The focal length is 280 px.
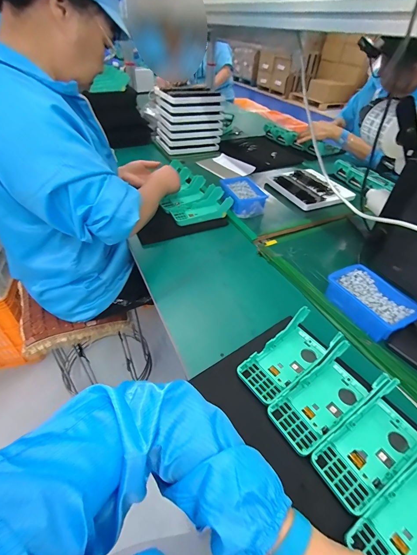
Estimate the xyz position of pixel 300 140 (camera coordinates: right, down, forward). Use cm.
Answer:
(38.0, -56.8, 116.1)

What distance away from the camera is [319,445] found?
14.67 inches

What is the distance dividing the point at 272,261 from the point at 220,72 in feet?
7.51

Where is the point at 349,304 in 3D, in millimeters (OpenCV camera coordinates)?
(266, 50, 532)

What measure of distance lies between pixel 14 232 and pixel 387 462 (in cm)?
73.2

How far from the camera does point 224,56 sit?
214.3 centimetres

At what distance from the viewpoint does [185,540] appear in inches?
19.38

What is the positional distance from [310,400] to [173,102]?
105.4 cm

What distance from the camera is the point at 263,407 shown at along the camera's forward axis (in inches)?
16.32

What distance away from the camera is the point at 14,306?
1088mm

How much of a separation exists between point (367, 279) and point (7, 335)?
1.27m

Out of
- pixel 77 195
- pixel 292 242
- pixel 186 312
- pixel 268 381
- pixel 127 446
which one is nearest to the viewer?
pixel 127 446

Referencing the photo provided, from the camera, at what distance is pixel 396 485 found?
0.34 meters

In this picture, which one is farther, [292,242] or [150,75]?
[150,75]

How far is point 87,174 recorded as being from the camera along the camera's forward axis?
0.51 meters

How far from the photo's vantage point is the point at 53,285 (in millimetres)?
669

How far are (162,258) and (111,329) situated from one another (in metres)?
0.27

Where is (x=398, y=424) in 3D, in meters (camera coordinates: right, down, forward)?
(0.270, 0.209, 0.403)

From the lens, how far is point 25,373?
1.24 m

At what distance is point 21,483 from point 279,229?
729 millimetres

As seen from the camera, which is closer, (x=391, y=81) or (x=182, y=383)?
(x=182, y=383)

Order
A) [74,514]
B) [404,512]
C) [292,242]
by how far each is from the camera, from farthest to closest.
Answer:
[292,242] → [404,512] → [74,514]

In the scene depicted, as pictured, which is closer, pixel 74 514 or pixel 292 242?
pixel 74 514
